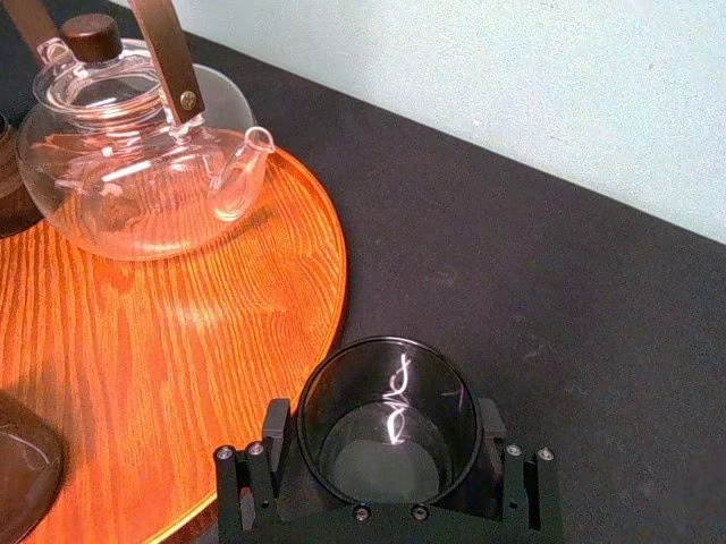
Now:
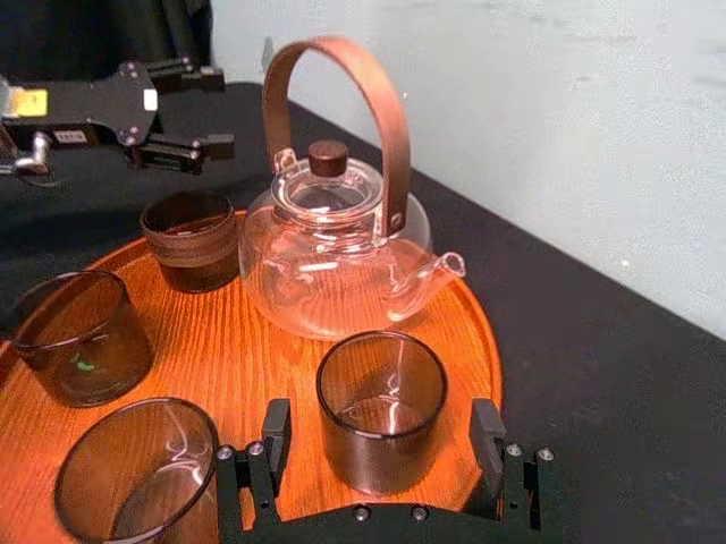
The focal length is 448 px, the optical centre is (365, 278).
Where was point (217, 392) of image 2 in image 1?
[34, 341]
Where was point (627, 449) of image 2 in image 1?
[479, 302]
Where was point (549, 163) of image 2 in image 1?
[384, 24]
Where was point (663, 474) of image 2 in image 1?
[511, 317]
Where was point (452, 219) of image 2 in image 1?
[299, 107]
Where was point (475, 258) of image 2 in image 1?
[325, 144]
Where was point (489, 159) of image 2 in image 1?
[326, 32]
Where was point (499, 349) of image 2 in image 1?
[351, 232]
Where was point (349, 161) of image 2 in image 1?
[127, 41]
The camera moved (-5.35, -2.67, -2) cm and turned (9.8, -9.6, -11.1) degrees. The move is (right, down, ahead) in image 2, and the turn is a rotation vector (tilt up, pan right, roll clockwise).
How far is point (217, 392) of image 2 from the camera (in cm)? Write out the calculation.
Same point in image 1: (34, 341)
Lens distortion: small
With the camera's turn undone = (34, 341) rotated by (-9.8, 9.6, 11.1) degrees = (119, 357)
Disparity in x = 119 − 217 = -98 px
Pixels from centre = 119 − 365 = -246 px
Depth = (focal length × move right − pixels from centre × move ahead) ÷ disparity = (448 × (-5.35) − (-246) × (-2)) ÷ (-98) = (-2396.8 − 492) ÷ (-98) = -2888.8 ÷ (-98) = 29.5 cm
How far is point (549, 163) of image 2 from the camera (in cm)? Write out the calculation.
Same point in image 1: (384, 24)
Lens distortion: small
With the camera's turn undone = (384, 24) rotated by (-9.8, 9.6, 11.1) degrees = (495, 126)
Disparity in x = 495 − 549 = -54 px
Pixels from centre = 495 − 365 = 130 px
Depth = (focal length × move right − pixels from centre × move ahead) ÷ disparity = (448 × (-5.35) − 130 × (-2)) ÷ (-54) = (-2396.8 − (-260)) ÷ (-54) = -2136.8 ÷ (-54) = 39.6 cm
